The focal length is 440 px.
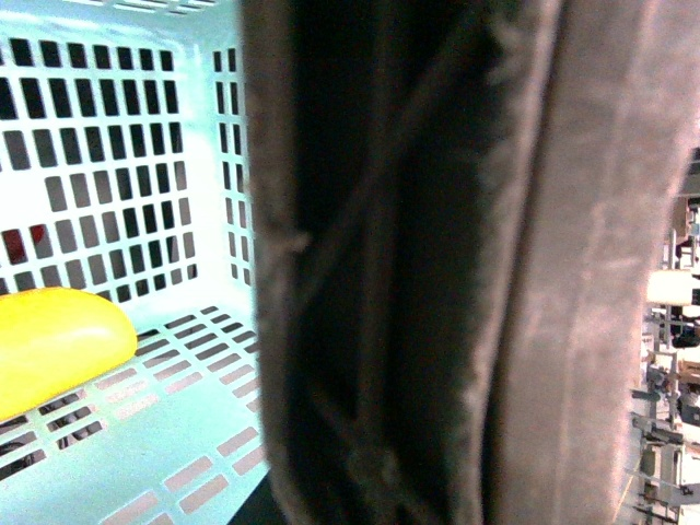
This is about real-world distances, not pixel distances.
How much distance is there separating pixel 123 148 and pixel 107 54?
0.181 feet

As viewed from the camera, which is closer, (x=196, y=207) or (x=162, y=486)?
(x=162, y=486)

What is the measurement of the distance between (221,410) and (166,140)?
0.19 metres

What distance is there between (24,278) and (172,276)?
3.77 inches

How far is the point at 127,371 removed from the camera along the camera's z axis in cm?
28.5

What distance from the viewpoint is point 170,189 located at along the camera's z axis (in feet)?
1.03

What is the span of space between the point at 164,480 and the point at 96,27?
254 mm

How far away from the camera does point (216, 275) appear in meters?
0.36

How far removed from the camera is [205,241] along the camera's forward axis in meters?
0.35

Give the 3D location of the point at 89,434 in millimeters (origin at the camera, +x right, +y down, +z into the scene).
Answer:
(-144, 92, 240)

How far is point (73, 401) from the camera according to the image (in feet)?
0.85

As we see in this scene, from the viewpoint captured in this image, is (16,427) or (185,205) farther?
(185,205)

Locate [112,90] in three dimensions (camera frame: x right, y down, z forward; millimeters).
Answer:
(-147, -110, 267)

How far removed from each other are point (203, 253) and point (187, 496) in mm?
189

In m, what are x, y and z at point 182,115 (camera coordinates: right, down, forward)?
(-0.117, -0.107, 0.302)

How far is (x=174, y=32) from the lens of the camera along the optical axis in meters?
0.27

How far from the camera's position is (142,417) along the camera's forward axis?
0.828 ft

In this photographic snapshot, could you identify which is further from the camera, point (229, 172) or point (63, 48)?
point (229, 172)

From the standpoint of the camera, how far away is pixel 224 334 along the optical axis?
326mm

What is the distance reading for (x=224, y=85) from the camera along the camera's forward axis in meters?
0.29
